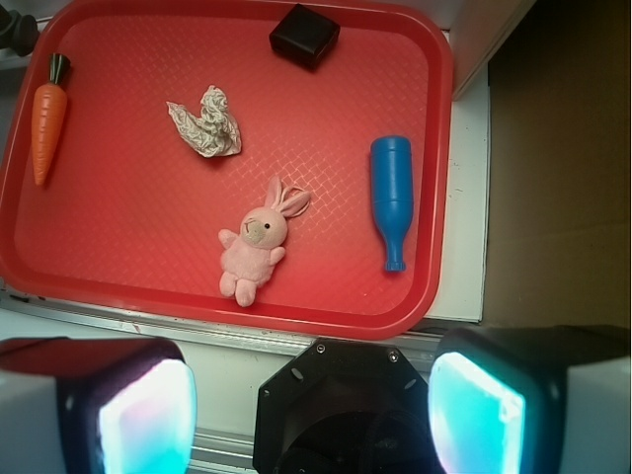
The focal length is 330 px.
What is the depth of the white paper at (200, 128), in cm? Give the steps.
True size ≈ 4.6 cm
Opposite edges: (181, 136), (233, 116)
Size in pixels = sqrt((233 - 181)^2 + (136 - 116)^2) = 56 px
Depth = focal length * true size / size in pixels = 330 * 4.6 / 56 = 27.1 cm
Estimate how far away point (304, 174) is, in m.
0.294
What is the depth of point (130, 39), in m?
0.311
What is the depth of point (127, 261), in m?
0.292
